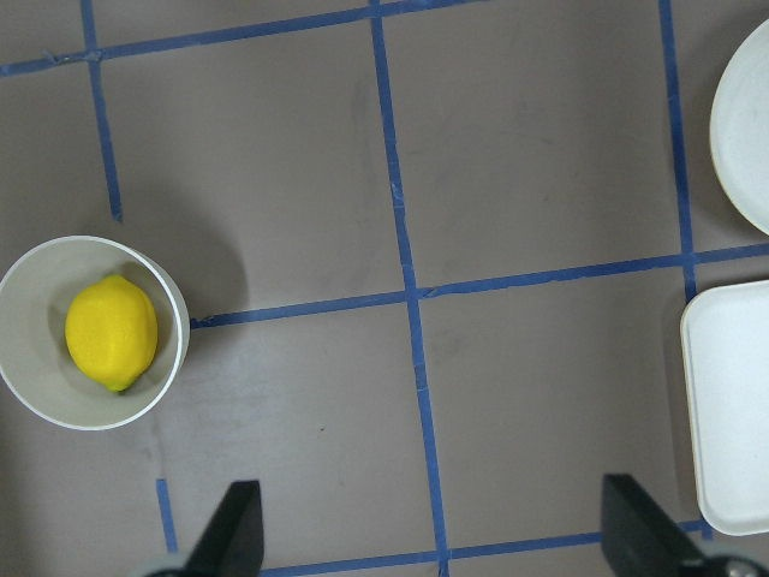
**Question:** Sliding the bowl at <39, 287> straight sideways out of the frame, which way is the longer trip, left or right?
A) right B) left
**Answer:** A)

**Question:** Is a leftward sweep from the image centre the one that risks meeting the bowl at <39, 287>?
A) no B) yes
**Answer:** B)

